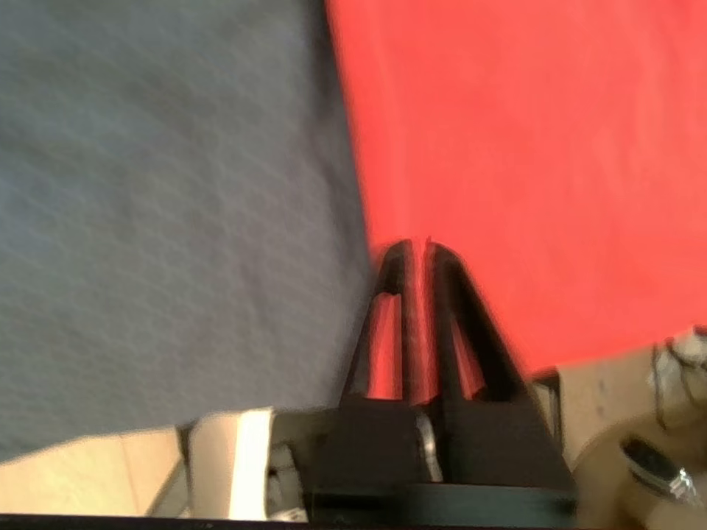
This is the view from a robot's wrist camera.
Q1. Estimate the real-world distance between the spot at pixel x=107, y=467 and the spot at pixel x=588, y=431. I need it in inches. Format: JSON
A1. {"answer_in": 35.7}

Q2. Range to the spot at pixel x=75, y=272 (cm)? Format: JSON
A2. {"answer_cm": 14.4}

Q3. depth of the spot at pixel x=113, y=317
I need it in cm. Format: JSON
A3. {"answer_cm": 15.4}

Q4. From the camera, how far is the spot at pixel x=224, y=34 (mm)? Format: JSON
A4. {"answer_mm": 140}

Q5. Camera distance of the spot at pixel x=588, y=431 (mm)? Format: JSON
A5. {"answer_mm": 981}

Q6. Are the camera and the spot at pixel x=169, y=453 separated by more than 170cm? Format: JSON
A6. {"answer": false}

